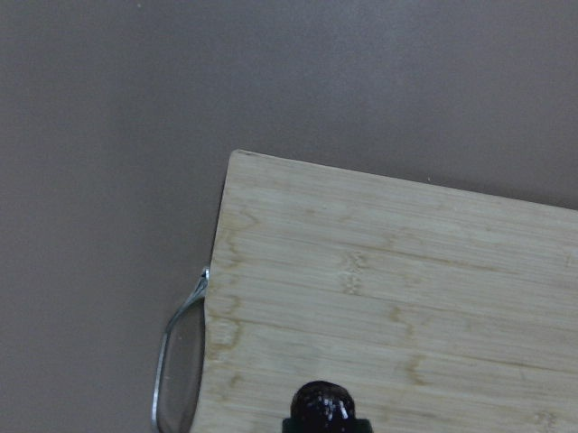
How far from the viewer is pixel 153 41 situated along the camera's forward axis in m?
0.226

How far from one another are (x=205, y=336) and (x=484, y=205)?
0.163 meters

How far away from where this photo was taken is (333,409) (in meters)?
0.139

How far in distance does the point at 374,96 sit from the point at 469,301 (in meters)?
0.123

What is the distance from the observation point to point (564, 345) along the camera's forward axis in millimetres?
221

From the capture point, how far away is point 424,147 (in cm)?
23.4

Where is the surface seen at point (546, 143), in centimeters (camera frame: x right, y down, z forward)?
(14.6, -4.1, 23.7)

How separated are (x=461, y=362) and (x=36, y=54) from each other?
280 mm

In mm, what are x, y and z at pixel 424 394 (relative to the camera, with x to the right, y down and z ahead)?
(71, 95, 221)

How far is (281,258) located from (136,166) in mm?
92

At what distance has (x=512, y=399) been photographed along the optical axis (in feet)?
0.724

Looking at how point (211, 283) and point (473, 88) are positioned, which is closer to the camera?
point (211, 283)

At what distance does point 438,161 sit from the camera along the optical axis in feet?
0.767

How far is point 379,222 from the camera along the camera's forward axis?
0.222 metres

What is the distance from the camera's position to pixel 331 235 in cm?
22.0

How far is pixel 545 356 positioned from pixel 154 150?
23.6cm

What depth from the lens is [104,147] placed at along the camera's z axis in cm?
22.4

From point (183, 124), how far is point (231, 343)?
119 millimetres

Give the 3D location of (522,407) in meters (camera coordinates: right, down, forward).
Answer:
(0.123, 0.102, 0.221)
